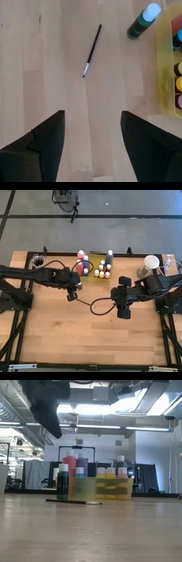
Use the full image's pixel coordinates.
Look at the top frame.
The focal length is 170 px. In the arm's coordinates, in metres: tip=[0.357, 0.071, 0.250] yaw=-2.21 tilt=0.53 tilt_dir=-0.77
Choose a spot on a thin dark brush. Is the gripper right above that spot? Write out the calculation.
Thin dark brush: pixel (92, 50)
Spot straight below the gripper: (75, 117)
Error right in the image ≈ 0.038 m
Error up in the image ≈ 0.158 m
Image right, in the arm's axes = (cos(yaw), sin(yaw)) = (cos(-2.21), sin(-2.21)) = (-0.597, -0.803)
Image up, in the arm's axes = (-sin(yaw), cos(yaw)) = (0.803, -0.597)
Move = error right × image right + error up × image up = 0.038 × (-0.597, -0.803) + 0.158 × (0.803, -0.597) = (0.104, -0.125) m
New position = tip + move = (0.357, 0.071) + (0.104, -0.125) = (0.461, -0.054) m
Length of the move = √(0.104² + (-0.125)²) = 0.163 m
Lined up (within 0.02 m)? 0.163 ≥ 0.02, so no
